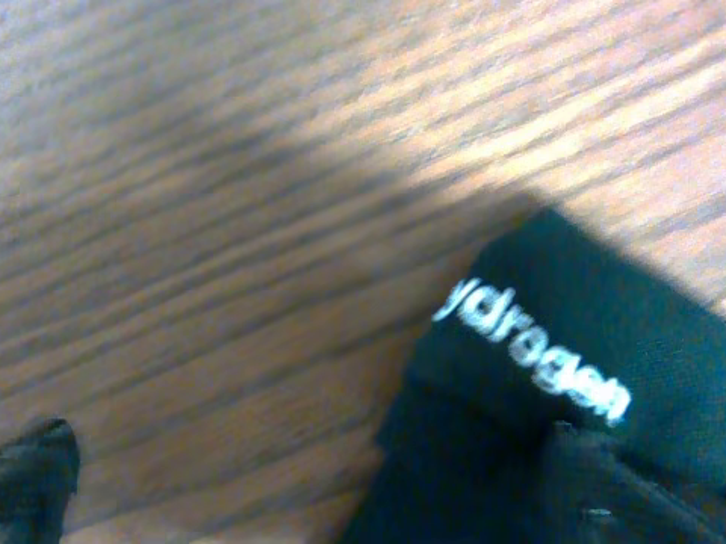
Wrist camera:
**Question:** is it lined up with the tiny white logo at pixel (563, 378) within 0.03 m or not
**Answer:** No

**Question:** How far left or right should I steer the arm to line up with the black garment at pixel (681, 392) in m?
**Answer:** 0.077 m right

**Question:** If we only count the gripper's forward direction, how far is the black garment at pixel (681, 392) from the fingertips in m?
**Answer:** ~0.009 m

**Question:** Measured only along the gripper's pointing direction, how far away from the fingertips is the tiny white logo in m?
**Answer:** ~0.008 m

